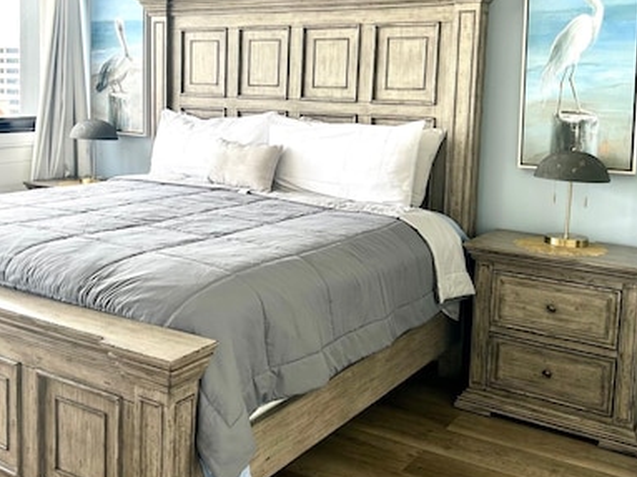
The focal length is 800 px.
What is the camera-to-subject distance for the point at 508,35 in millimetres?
3915

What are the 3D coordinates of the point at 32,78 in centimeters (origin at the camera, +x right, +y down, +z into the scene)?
(-199, -111, 531)

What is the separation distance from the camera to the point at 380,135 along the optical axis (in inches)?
155

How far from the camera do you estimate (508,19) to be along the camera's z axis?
12.8 feet

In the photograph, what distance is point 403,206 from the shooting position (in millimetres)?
3779

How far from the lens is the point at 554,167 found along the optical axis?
3468 millimetres

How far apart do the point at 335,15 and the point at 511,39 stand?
0.93m

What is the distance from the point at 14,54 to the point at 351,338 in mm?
3573

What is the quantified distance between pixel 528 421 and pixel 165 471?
1.98 metres

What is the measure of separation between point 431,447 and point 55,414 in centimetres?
160

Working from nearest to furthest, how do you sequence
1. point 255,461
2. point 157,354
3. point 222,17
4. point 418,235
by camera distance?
point 157,354 < point 255,461 < point 418,235 < point 222,17

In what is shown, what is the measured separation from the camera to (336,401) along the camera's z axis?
9.62 ft

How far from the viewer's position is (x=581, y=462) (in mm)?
3288

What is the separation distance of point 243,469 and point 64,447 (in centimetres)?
55

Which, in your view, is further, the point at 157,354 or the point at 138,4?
the point at 138,4

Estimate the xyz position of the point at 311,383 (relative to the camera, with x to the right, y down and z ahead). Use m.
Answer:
(-0.03, 0.46, 2.59)

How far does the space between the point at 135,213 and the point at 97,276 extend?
3.25ft

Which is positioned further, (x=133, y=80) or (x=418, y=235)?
(x=133, y=80)

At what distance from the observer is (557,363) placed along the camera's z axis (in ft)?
11.5

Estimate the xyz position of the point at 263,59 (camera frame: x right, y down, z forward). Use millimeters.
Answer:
(-314, -1030, 4494)

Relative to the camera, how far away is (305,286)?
265 cm

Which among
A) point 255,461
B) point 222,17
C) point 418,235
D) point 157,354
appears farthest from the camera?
point 222,17

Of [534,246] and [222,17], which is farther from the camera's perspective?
[222,17]
